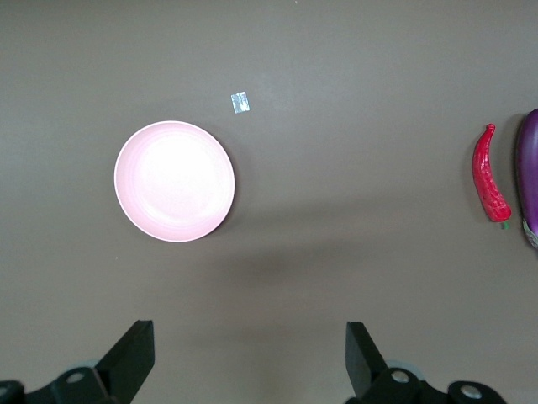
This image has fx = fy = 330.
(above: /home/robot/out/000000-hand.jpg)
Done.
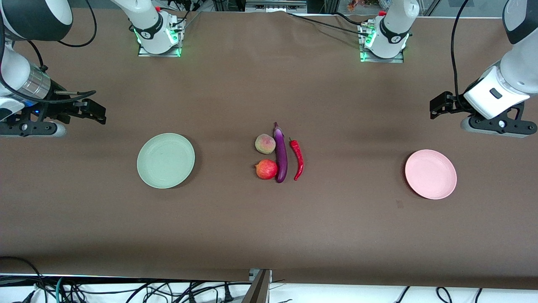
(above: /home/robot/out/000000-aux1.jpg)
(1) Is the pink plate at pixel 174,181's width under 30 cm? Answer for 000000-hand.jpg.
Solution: Yes
